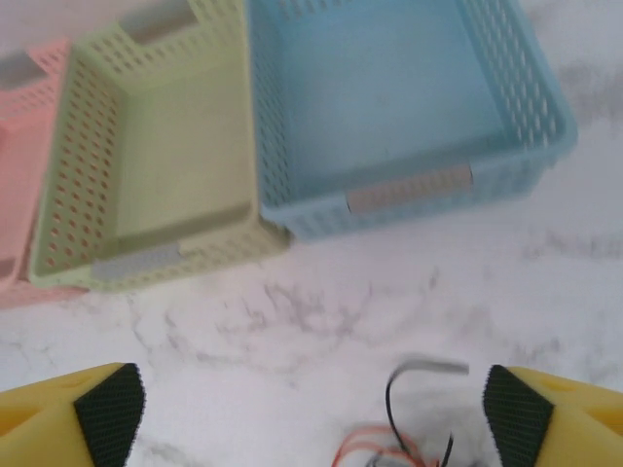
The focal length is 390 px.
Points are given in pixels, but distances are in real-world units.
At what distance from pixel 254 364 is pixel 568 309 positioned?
238 mm

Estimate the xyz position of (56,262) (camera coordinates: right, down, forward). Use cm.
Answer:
(-22.5, 2.3, 33.7)

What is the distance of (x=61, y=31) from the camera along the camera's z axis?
0.49 meters

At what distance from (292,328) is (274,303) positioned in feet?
0.09

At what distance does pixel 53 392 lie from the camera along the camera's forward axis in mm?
74

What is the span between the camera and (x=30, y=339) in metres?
0.40

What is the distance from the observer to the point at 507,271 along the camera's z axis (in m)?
0.29

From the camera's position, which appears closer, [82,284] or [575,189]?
[575,189]

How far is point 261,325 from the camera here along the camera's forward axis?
327 mm

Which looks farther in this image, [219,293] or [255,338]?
[219,293]

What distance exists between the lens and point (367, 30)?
0.41 meters

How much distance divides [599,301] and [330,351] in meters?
0.19

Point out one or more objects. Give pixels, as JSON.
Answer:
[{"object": "cables", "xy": [388, 413]}]

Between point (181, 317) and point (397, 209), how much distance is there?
0.22 m

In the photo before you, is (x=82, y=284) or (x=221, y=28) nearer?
(x=82, y=284)

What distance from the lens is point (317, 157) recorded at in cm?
36.8

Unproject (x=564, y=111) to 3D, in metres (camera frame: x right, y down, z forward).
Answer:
(0.156, -0.077, 0.235)

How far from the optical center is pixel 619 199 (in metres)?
0.28
